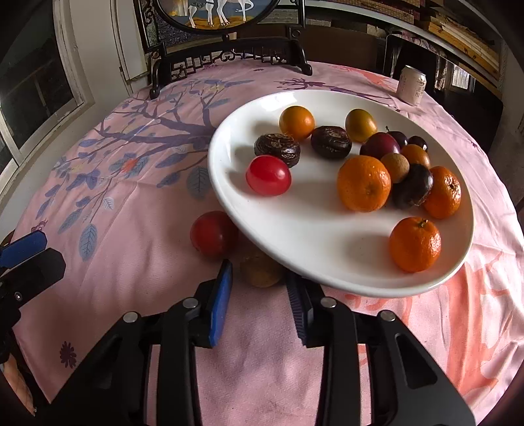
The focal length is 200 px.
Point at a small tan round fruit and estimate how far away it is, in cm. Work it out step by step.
Position in the image: (260, 272)
Opposite edges: (244, 260), (277, 282)
Apparent span = sqrt((277 - 244)^2 + (282 - 260)^2) = 40 px
Actual span ≈ 2.3 cm
Distance = focal length * actual span / apparent span = 200 * 2.3 / 40 = 11.5 cm
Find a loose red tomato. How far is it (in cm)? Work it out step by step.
Position in the image: (213, 234)
Opposite edges: (199, 216), (229, 254)
Apparent span = sqrt((229 - 199)^2 + (254 - 216)^2) = 48 px
Actual span ≈ 3.0 cm
Distance = focal length * actual span / apparent span = 200 * 3.0 / 48 = 12.5 cm
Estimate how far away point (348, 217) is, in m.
0.139
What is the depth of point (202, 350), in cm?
9.6
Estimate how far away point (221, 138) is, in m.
0.161
